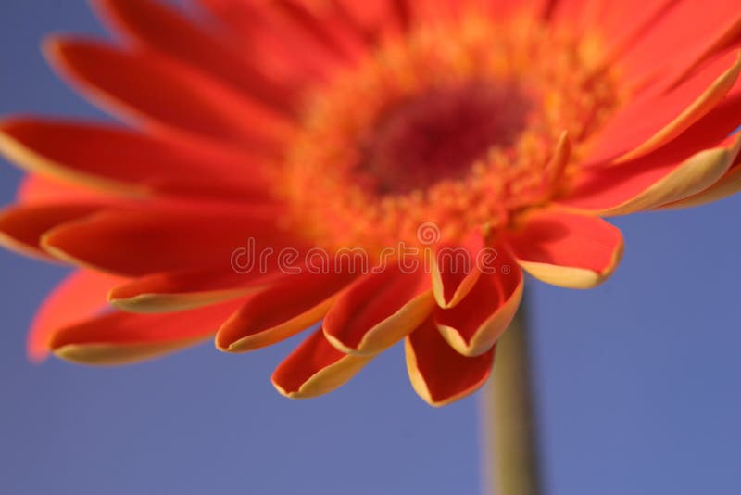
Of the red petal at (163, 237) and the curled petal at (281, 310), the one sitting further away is the red petal.
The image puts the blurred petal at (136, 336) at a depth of 12.9 cm.
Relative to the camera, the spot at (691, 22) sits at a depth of 13.6 cm.
